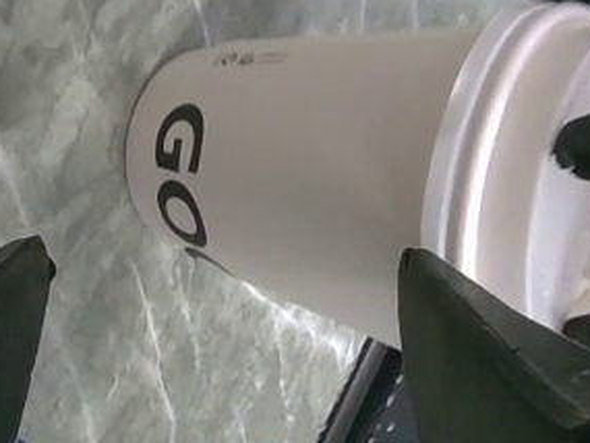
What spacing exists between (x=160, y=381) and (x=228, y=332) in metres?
0.033

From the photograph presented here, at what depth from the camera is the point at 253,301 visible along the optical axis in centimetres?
28.0

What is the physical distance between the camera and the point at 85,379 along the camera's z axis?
0.732 feet

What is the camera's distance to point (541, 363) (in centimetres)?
9.3

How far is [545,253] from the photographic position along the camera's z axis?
0.155 metres

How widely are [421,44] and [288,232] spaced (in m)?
0.049

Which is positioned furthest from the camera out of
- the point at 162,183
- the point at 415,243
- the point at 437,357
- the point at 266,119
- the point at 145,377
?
the point at 145,377

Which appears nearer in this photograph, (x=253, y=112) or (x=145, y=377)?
(x=253, y=112)

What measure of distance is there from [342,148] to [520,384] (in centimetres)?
8.6

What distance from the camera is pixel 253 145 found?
18.5cm

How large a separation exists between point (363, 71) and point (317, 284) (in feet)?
0.156

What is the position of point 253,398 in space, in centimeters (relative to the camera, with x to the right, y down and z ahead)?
(-1.5, 6.2, 28.8)

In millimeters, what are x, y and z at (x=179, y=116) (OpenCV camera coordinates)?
(-30, -27, 206)

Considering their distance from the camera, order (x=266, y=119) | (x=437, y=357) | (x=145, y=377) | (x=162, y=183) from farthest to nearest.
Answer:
1. (x=145, y=377)
2. (x=162, y=183)
3. (x=266, y=119)
4. (x=437, y=357)

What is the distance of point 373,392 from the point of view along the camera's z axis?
36.6 cm

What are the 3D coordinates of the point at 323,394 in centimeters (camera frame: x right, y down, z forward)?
(1.1, 6.8, 32.6)

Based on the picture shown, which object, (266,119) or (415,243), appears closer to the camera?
(415,243)

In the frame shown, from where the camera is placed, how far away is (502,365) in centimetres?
9.4

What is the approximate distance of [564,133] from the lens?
0.143 metres

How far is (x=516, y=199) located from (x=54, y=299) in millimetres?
122

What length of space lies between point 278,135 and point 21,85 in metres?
0.065

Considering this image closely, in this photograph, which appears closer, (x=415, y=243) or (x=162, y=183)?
(x=415, y=243)

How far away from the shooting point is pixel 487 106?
0.147 metres
